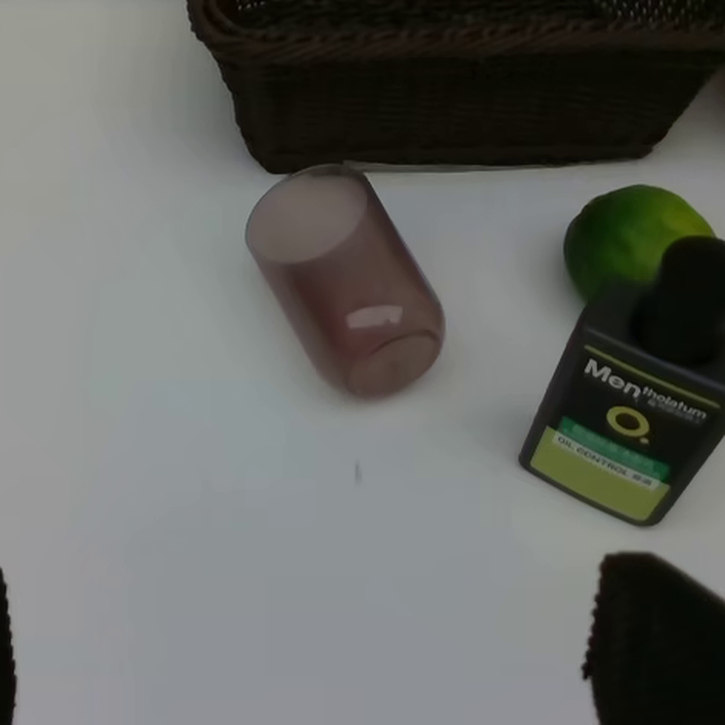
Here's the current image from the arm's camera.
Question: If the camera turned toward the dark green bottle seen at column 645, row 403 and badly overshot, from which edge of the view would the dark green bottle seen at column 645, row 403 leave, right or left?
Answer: left

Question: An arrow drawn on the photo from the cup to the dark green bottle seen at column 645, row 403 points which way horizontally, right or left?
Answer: right

